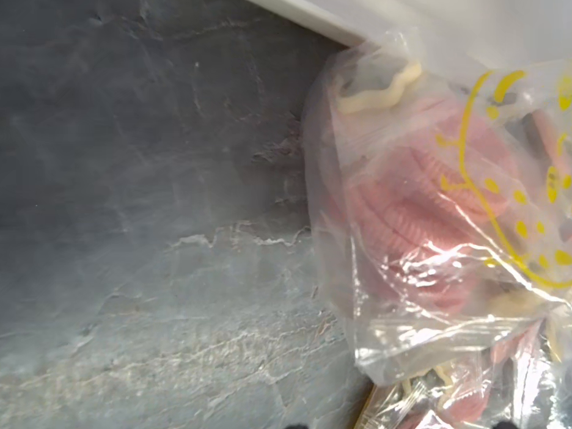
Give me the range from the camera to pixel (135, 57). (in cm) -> 14.1cm.
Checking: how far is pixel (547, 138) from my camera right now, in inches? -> 4.4in or so.
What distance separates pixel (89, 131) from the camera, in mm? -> That's 138mm.
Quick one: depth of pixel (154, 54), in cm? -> About 14.3cm.
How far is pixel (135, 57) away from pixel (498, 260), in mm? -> Close to 123mm.
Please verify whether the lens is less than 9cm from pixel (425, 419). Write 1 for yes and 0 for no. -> 0
